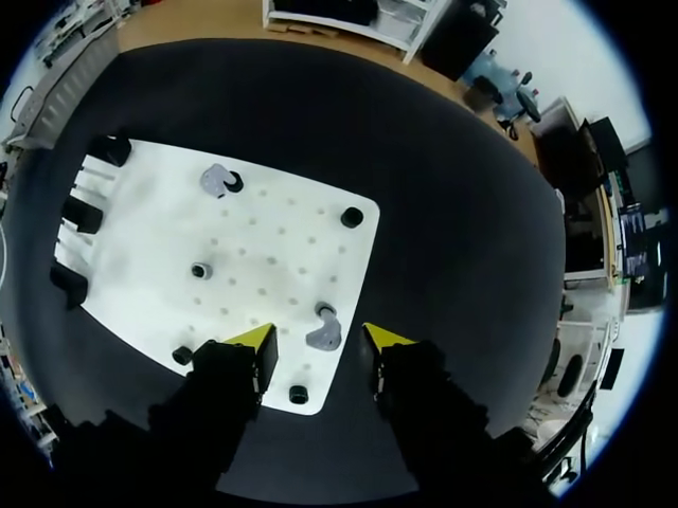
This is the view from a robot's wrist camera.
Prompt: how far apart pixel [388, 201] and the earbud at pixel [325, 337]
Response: ~10.7 cm

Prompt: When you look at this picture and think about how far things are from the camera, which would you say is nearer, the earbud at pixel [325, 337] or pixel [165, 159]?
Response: the earbud at pixel [325, 337]

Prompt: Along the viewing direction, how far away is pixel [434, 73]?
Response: ~123.7 cm

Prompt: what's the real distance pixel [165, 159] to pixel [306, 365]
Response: ~18.3 cm

